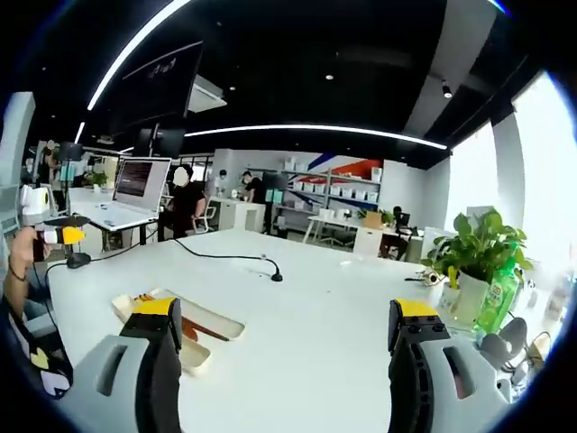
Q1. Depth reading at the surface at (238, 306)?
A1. 39.7 centimeters

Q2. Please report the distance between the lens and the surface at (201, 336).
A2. 26.6 centimeters

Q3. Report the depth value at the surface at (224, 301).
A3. 40.2 centimeters

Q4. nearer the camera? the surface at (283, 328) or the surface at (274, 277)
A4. The surface at (283, 328)

